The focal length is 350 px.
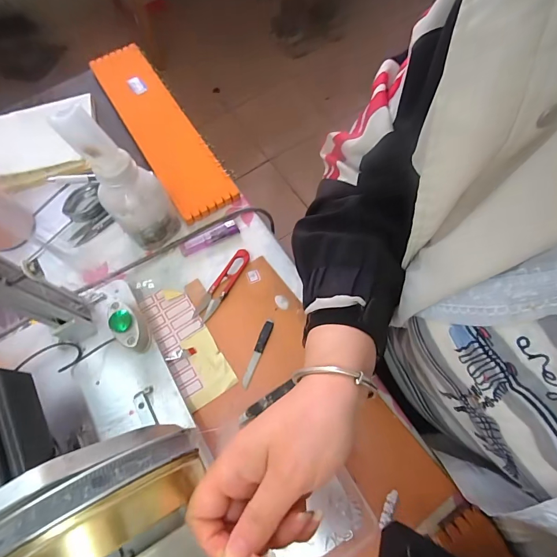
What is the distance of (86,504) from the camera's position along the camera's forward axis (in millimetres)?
172

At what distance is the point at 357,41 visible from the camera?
147.5cm

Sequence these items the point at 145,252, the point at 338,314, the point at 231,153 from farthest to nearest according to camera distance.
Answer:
the point at 231,153 > the point at 145,252 > the point at 338,314

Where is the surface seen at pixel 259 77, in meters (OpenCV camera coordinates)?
(-0.076, -0.822, 1.463)

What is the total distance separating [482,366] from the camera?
22.6 cm

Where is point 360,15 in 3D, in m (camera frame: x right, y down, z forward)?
(0.346, -1.098, 1.493)

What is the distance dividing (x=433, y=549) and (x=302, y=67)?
1634 mm

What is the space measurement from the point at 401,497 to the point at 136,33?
7.053 ft

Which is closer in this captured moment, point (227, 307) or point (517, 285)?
point (517, 285)

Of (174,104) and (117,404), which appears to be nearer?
(117,404)

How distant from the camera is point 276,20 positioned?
143.2cm

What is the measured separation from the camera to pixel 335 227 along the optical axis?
283 millimetres

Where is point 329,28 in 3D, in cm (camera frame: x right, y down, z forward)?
(20.8, -102.3, 146.1)

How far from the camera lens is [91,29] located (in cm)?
159.1

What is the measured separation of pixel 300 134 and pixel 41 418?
1270 millimetres

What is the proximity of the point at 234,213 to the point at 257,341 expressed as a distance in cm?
17.3

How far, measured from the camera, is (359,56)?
146.5cm

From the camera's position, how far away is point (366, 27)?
4.957 feet

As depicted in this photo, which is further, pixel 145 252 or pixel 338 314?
pixel 145 252

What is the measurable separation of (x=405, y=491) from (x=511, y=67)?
0.351 meters

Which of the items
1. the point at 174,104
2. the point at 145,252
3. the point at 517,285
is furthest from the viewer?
the point at 174,104

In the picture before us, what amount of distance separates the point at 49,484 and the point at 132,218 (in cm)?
27.5

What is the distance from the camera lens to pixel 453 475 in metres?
0.316
